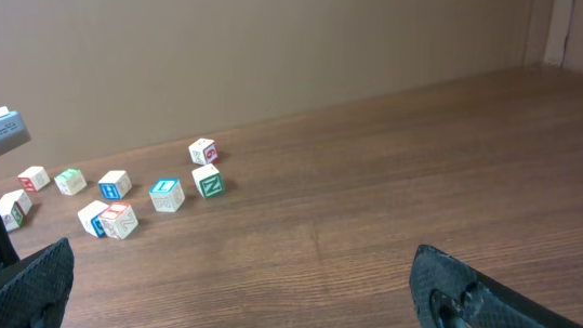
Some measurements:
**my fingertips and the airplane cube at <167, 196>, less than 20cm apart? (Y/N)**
N

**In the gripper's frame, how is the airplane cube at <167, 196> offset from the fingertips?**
9.5cm to the left, then 18.2cm down, then 29.1cm forward

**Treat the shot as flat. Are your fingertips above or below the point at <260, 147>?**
below

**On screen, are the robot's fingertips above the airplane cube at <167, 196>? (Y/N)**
N

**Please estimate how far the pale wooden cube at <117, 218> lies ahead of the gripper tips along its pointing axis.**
around 25.7cm

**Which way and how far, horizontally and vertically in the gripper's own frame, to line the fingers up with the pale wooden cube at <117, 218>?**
14.8cm to the left, then 19.0cm down

